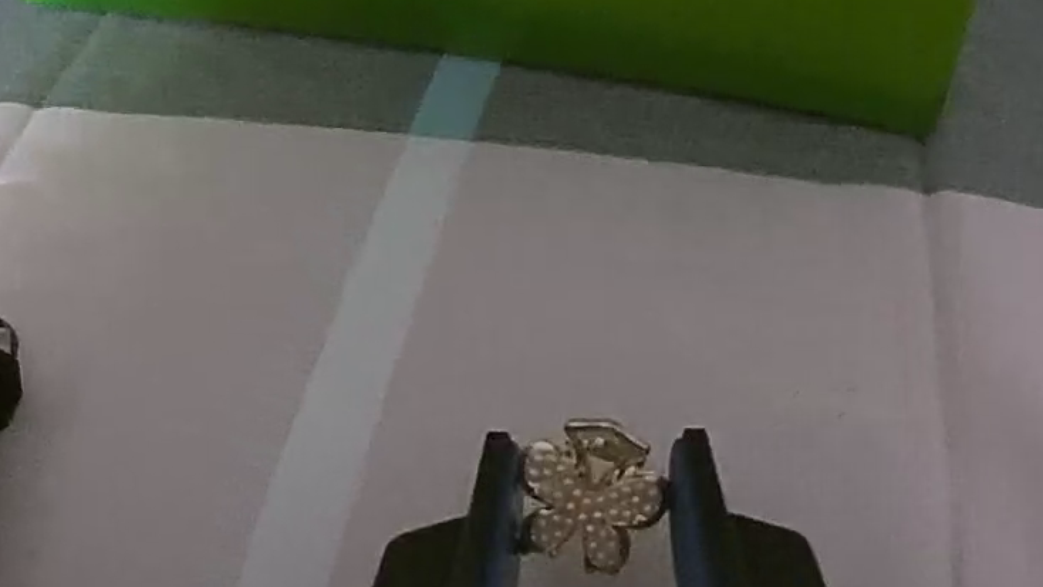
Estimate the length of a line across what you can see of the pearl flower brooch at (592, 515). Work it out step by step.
Physical size: about 2.2 cm
Edges: (592, 419), (592, 572)
Apparent size = 572 - 419 = 153 px
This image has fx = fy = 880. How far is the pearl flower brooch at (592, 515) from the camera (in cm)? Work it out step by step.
Distance = focal length * physical size / apparent size = 880 * 2.2 / 153 = 12.7 cm
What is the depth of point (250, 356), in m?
0.157
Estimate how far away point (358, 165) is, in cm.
18.6
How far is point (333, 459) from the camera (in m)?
0.144
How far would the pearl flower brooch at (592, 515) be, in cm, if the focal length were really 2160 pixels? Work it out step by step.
Distance = focal length * physical size / apparent size = 2160 * 2.2 / 153 = 31.1 cm
